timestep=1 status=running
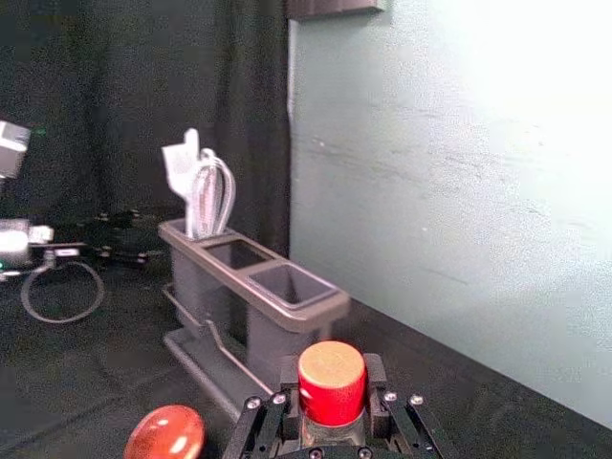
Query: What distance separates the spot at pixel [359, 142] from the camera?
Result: about 90.2 centimeters
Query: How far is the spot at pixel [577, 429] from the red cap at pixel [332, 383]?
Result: about 40.0 centimeters
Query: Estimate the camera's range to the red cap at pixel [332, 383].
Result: about 13.2 centimeters
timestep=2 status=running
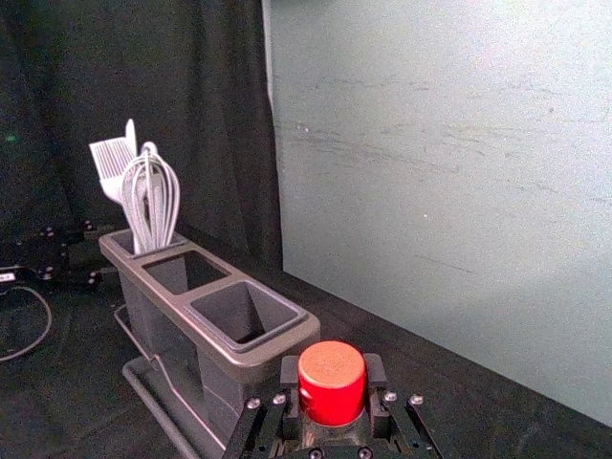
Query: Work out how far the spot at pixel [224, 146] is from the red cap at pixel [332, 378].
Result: about 89.6 centimeters
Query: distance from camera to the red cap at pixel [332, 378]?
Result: about 13.6 centimeters
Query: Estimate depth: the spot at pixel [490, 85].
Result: about 60.3 centimeters
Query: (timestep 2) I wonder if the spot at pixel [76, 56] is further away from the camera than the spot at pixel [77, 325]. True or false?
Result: true
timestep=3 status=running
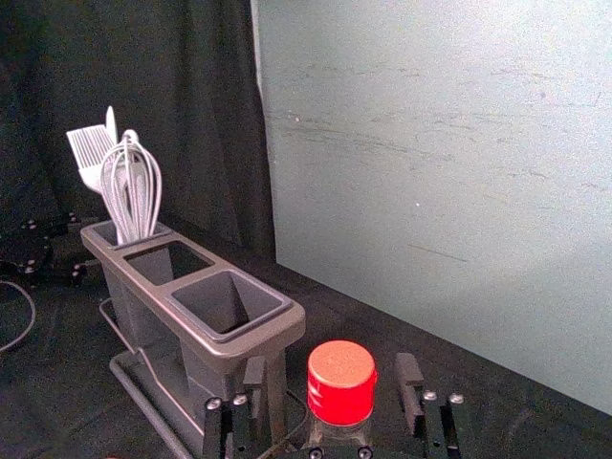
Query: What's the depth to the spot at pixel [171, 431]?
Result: about 31.1 centimeters
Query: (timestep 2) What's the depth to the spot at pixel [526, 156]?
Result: about 59.6 centimeters
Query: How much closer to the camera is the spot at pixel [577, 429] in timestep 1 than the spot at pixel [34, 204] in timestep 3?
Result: 38.1 centimeters
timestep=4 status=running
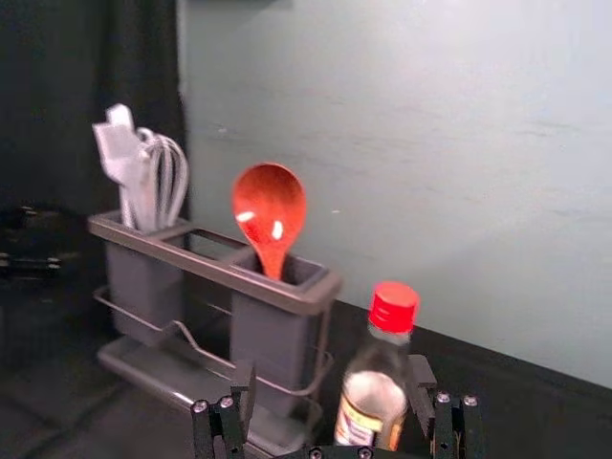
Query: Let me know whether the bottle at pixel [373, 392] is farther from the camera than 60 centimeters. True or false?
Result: false
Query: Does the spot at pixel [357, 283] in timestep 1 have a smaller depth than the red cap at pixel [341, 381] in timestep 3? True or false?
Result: false
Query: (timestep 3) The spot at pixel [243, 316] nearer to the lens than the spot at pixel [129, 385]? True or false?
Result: true
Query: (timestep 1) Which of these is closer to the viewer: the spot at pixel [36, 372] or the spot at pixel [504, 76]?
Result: the spot at pixel [36, 372]
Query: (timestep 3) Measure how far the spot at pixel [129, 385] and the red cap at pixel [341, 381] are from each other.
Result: about 28.2 centimeters
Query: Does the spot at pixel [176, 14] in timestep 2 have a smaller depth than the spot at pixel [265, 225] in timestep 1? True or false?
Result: true
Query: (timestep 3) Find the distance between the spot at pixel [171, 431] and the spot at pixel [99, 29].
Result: about 78.1 centimeters
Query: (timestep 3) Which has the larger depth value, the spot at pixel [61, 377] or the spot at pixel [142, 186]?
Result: the spot at pixel [61, 377]
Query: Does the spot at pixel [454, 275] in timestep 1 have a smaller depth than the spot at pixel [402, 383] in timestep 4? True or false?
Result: false
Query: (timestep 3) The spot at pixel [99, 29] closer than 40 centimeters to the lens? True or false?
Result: false
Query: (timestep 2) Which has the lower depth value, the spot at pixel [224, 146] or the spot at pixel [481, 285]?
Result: the spot at pixel [481, 285]
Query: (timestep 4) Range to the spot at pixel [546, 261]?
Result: about 70.9 centimeters
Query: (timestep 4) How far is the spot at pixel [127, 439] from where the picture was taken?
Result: about 31.6 centimeters
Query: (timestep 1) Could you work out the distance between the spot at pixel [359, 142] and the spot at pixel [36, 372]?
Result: about 74.6 centimeters
